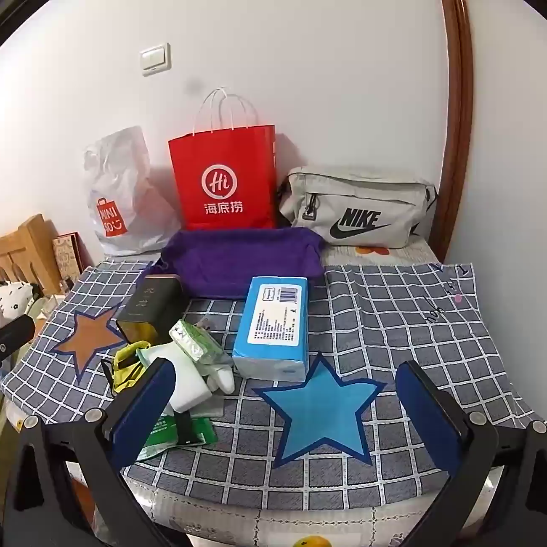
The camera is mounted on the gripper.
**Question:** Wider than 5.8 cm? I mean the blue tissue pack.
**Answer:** yes

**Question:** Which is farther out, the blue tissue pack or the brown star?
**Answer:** the brown star

